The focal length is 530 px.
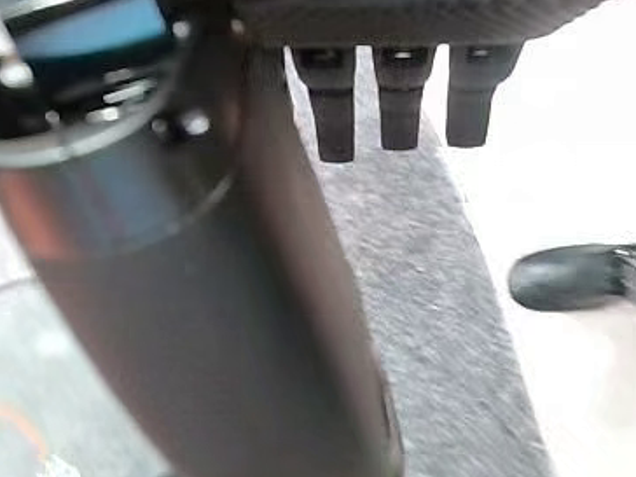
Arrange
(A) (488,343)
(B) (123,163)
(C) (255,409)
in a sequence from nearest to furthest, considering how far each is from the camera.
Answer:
(B) (123,163)
(C) (255,409)
(A) (488,343)

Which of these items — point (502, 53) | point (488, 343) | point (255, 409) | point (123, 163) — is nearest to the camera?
point (123, 163)

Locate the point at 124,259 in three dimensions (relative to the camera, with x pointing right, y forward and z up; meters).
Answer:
(-0.021, 0.060, -0.002)

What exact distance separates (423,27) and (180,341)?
49 millimetres

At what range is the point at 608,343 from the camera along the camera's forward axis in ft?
1.734

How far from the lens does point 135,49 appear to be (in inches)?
2.17

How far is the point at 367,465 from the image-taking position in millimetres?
102

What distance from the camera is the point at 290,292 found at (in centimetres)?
7.3

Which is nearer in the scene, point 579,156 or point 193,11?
point 193,11

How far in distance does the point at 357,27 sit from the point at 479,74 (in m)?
0.073

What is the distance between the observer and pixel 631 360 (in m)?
0.519

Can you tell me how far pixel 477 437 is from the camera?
547mm

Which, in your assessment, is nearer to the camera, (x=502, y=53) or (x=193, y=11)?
(x=193, y=11)

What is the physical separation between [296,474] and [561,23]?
81 mm

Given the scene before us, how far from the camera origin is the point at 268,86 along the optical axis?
0.220 feet

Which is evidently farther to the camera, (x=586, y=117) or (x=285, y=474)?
(x=586, y=117)

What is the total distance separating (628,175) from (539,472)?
1.052ft

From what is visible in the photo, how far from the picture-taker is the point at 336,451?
0.308ft

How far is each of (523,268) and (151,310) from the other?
0.552 metres

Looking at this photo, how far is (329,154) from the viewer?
0.537ft

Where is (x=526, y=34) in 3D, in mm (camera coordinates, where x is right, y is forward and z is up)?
(27, 64, 26)

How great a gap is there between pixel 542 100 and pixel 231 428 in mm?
607

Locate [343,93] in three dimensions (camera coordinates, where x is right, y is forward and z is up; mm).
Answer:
(7, 135, 38)
